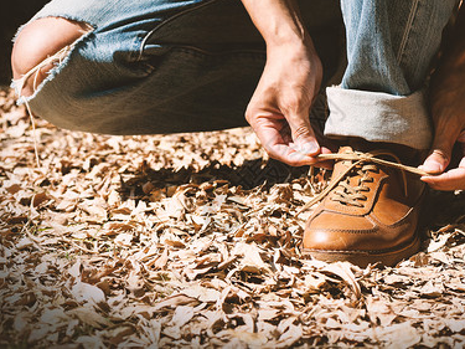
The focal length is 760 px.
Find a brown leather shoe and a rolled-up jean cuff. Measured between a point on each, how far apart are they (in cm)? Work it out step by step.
Brown leather shoe: at (366, 214), depth ≈ 76.0 cm
Rolled-up jean cuff: at (380, 117), depth ≈ 75.1 cm
Difference in the image plane ≈ 9.7 cm
Depth difference = 76.0 − 75.1 = 0.9 cm
Total distance = √(difference in the image plane² + depth difference²) = √(9.7² + 0.9²) = 9.7 cm
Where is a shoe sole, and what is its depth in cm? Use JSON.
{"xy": [367, 255], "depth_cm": 74.9}
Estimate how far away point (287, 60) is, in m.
0.774
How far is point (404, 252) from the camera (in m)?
0.767
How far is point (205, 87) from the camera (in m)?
1.002
